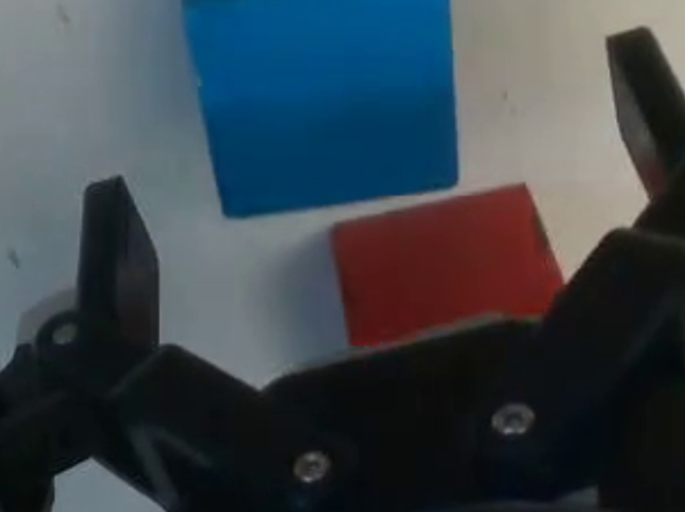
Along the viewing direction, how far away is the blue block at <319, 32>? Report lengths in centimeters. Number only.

25.6

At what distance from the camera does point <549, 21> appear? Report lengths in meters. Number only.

0.319

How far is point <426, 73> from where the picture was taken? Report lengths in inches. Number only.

10.4

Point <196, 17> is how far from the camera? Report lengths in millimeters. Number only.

252

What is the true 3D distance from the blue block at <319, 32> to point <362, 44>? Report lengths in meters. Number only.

0.008

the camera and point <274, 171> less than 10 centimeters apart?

No

